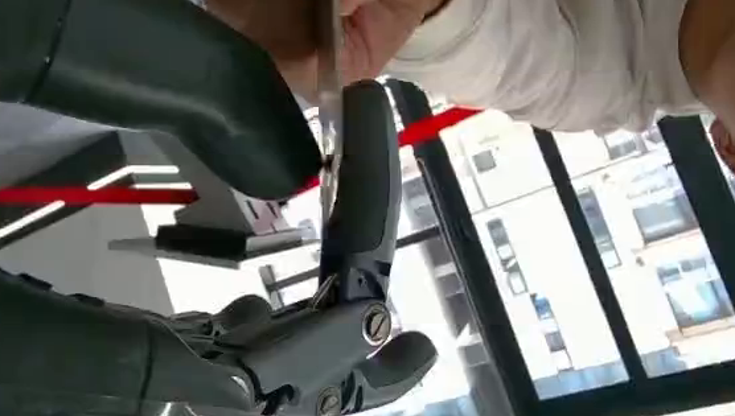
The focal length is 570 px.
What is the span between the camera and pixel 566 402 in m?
3.40

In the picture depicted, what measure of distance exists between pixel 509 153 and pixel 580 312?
3.261 ft

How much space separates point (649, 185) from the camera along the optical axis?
10.473 feet

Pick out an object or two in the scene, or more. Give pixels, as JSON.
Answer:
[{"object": "card", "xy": [329, 38]}]

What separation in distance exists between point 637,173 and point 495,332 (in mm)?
1194

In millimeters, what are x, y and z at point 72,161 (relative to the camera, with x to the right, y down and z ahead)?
(-1891, -296, 3524)

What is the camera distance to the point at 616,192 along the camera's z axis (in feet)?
10.60

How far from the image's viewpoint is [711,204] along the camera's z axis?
3.05 meters

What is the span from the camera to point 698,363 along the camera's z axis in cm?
317.8

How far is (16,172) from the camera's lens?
3421 millimetres

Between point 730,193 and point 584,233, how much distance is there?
0.72m

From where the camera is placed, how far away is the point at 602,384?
3.33 meters

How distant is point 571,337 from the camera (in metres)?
3.37

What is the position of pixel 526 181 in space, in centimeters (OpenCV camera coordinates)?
(91.5, -15.4, 337.7)
